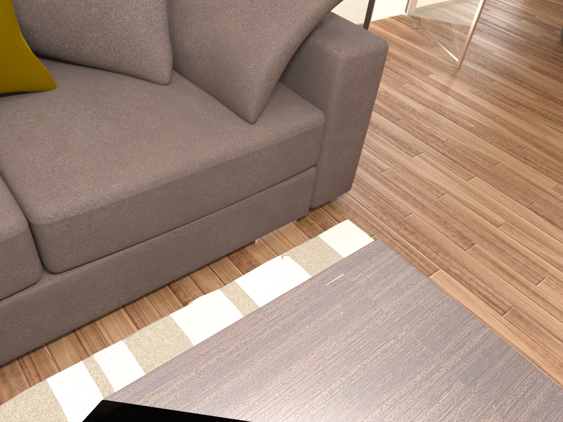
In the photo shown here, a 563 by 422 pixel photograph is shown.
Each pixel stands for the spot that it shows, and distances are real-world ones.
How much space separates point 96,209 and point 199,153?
339 millimetres

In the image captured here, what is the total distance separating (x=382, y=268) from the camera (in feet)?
3.86

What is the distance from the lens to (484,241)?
2.13 meters

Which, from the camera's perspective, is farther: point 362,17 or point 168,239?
point 362,17

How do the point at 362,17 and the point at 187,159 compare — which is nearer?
the point at 187,159

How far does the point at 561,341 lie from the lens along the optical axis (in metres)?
1.78

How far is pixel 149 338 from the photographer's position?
1.59 m

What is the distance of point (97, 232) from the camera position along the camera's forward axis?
1.34 m

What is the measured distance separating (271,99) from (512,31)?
334 cm

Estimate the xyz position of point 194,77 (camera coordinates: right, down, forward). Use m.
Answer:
(-0.30, -0.46, 1.68)

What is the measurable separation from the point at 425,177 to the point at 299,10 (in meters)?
1.23

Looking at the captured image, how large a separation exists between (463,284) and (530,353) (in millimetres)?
335

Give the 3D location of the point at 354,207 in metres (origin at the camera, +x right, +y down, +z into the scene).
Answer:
(0.33, -0.02, 2.21)

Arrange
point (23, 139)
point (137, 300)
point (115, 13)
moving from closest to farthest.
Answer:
point (23, 139), point (115, 13), point (137, 300)

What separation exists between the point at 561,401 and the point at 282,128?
3.54 feet

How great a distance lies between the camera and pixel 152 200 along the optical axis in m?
1.40

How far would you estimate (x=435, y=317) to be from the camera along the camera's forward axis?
1.09 metres

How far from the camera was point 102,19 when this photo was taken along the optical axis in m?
1.56

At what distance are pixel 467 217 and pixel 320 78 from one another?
1016 mm

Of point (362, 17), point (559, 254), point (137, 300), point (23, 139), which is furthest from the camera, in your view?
point (362, 17)

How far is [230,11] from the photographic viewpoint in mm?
1556

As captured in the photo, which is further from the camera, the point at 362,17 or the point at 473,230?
the point at 362,17

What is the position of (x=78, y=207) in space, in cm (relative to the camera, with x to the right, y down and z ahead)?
(-53, -1, 126)
